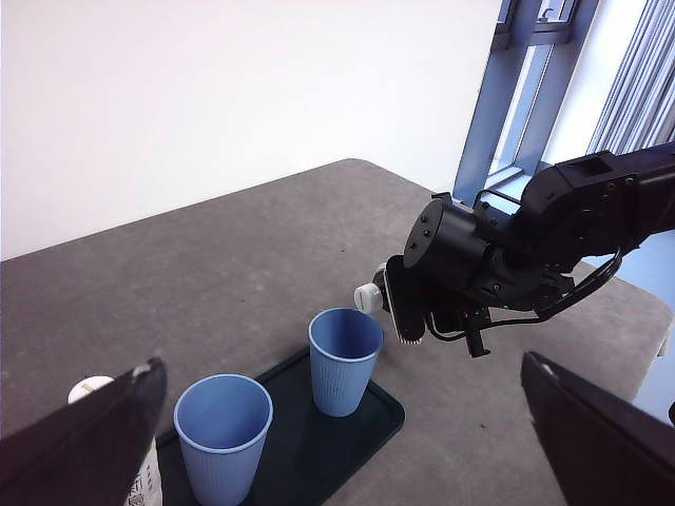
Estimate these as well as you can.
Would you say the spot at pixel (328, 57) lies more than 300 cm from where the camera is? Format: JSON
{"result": false}
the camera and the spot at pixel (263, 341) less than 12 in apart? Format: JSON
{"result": false}
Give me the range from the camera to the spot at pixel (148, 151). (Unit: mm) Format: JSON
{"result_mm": 819}
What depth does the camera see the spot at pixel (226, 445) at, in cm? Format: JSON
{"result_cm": 47.3}
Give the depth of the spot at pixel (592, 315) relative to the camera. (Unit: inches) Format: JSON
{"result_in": 32.2}
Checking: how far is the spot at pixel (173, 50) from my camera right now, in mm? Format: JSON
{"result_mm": 769}
